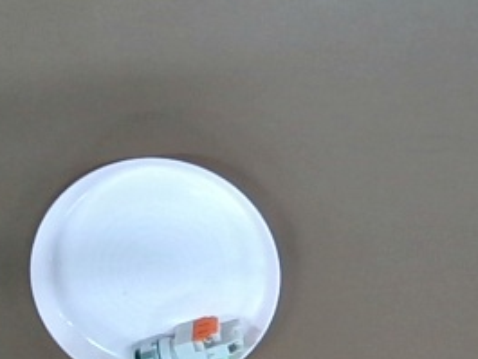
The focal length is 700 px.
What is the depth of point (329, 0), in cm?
47.2
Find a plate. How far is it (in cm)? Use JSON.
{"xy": [137, 251], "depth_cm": 52.5}
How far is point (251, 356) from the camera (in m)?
0.560
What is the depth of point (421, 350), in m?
0.564
